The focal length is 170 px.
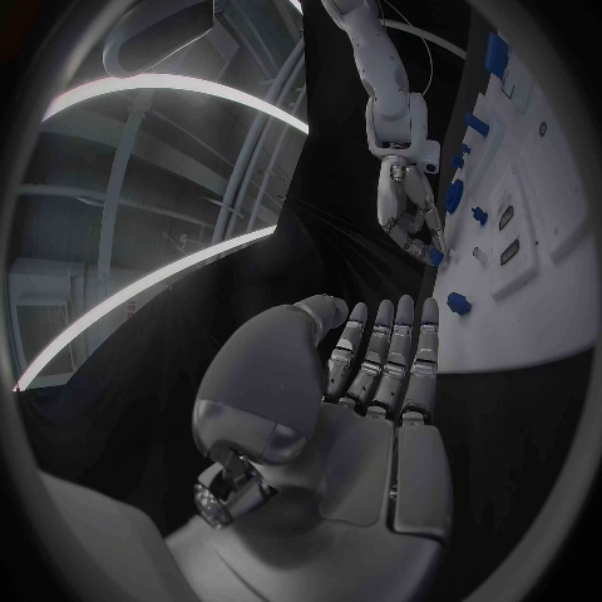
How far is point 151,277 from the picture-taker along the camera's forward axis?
113.0 centimetres
